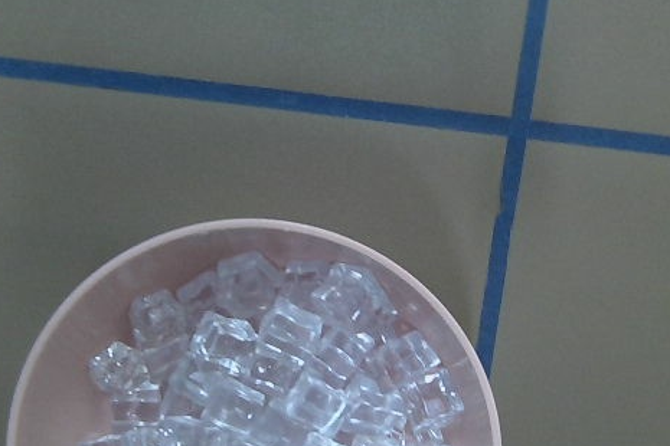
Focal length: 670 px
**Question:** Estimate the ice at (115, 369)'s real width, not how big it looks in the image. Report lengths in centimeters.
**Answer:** 2.4 cm.

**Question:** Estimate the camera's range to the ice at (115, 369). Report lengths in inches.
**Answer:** 12.4 in.

